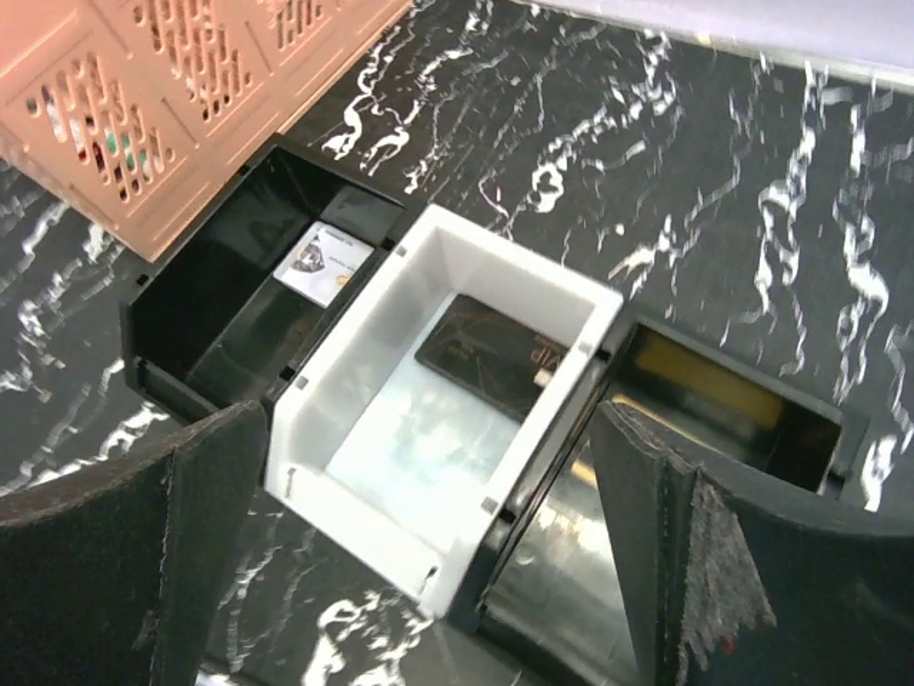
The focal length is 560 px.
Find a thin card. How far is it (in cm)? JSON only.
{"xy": [322, 263], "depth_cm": 39.6}
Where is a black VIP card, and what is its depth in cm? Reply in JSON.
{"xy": [477, 346], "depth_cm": 35.6}
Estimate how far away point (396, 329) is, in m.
0.333
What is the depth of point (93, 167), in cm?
34.6
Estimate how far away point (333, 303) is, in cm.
29.9
